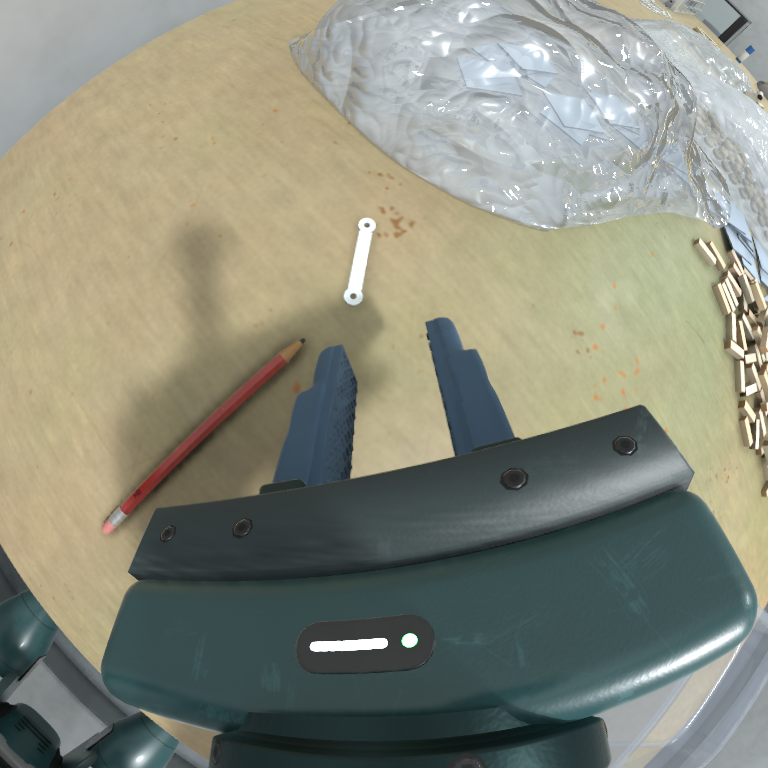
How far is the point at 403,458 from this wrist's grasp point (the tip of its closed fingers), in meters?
0.080

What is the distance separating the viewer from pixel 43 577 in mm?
163

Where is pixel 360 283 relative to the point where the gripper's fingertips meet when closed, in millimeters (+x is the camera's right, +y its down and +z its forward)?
(-16, -47, 63)

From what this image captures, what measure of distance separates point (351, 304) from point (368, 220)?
0.190ft

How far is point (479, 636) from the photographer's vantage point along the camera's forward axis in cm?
3.8

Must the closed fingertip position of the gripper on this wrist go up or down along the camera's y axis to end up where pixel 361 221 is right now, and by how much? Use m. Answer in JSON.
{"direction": "up", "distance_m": 0.089}

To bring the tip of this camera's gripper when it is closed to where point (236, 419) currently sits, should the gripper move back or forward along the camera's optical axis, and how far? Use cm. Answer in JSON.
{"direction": "forward", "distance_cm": 4.7}

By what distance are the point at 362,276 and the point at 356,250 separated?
1.8 cm

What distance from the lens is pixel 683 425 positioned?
246 mm

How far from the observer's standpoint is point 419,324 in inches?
8.66

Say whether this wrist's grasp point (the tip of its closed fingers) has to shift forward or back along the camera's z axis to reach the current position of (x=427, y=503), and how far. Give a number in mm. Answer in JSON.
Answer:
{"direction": "back", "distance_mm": 93}

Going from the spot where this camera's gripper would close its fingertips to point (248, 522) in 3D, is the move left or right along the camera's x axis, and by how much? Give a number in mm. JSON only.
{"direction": "left", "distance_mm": 28}

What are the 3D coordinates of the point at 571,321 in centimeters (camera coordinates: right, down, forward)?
(13.0, -4.3, 23.7)

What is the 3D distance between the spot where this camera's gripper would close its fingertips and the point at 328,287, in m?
0.084

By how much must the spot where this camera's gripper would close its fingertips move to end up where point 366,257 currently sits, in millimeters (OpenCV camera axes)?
(-13, -64, 66)

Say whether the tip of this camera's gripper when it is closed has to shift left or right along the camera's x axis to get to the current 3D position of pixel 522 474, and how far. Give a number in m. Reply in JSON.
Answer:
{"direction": "right", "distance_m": 0.020}

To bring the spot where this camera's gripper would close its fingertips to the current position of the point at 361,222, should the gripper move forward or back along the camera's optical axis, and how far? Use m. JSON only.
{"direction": "forward", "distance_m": 0.068}

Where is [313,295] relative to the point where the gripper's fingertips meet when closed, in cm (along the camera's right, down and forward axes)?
(-4.4, -3.9, 6.1)

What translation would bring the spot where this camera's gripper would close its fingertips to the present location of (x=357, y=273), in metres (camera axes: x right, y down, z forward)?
(-0.018, -0.053, 0.064)
